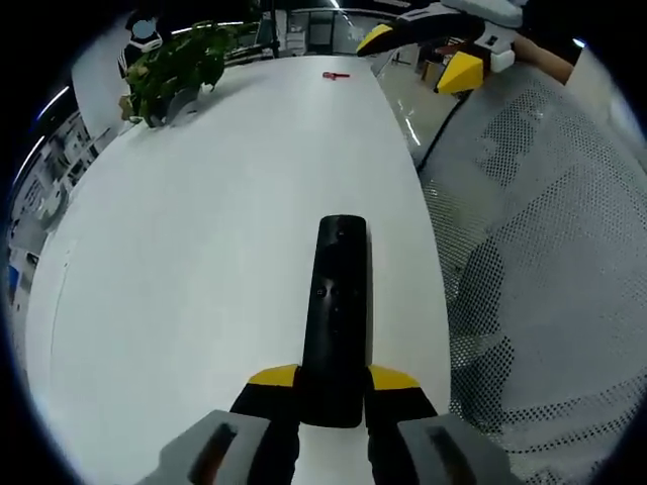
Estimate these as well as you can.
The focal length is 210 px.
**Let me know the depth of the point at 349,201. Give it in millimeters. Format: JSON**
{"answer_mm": 199}

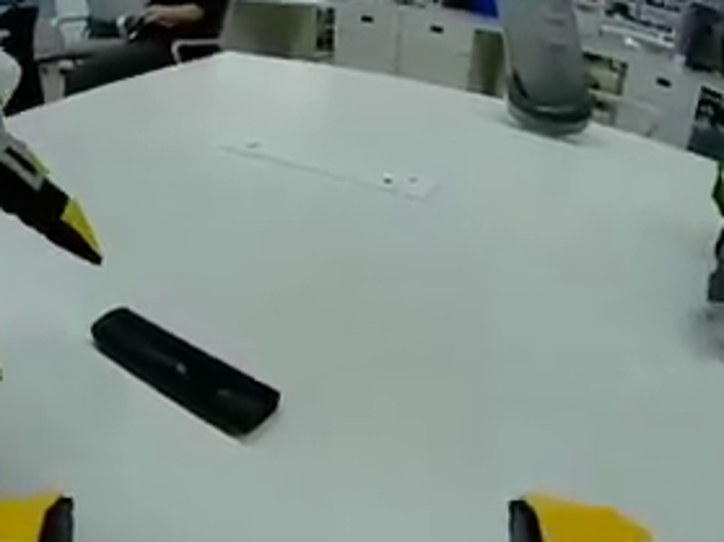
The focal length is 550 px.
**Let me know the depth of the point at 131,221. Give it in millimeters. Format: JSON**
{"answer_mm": 526}

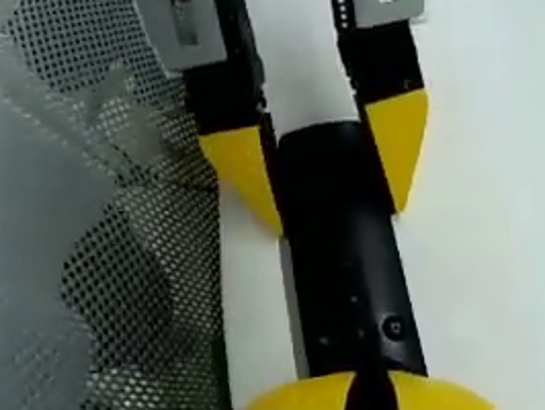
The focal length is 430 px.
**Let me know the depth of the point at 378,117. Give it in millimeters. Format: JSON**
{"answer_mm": 133}

